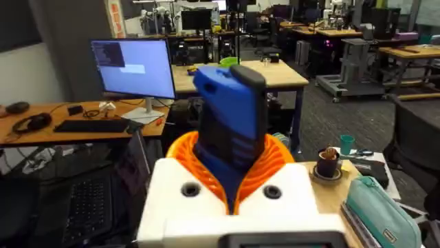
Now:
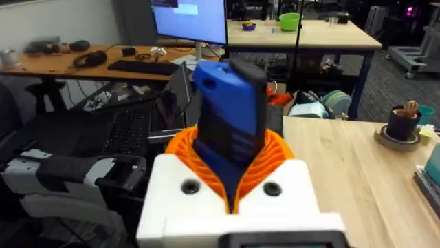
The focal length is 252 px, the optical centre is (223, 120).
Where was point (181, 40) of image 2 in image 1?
[129, 95]
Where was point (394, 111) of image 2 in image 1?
[320, 155]
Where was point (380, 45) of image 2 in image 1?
[307, 82]
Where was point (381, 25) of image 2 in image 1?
[308, 57]
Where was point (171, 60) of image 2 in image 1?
[121, 115]
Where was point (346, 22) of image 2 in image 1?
[277, 61]
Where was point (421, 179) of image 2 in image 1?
[345, 211]
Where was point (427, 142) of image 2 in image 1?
[348, 176]
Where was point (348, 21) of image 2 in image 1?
[279, 60]
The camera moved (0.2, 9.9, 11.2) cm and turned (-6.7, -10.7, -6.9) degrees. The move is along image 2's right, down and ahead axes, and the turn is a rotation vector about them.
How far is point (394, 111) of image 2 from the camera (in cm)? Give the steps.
Same point in image 1: (320, 155)
Lens distortion: small
Without the rotation = (320, 155) rotated by (6.7, 10.7, 6.9) degrees = (373, 142)
Disparity in y = 142 - 111 = 31 px
Pixels from centre = 142 - 120 = 22 px
Depth = (focal length * move down - pixels from centre * move ahead) / disparity = (252 * 9.9 - 22 * 11.2) / 31 = (2494.8 - 246.4) / 31 = 2248.4 / 31 = 72.5 cm
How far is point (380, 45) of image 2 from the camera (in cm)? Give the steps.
Same point in image 1: (307, 82)
Lens distortion: small
Without the rotation = (307, 82) rotated by (6.7, 10.7, 6.9) degrees = (373, 61)
Disparity in y = 61 - 45 = 16 px
Pixels from centre = 61 - 120 = -59 px
Depth = (focal length * move down - pixels from centre * move ahead) / disparity = (252 * 9.9 - (-59) * 11.2) / 16 = (2494.8 - (-660.8)) / 16 = 3155.6 / 16 = 197.2 cm
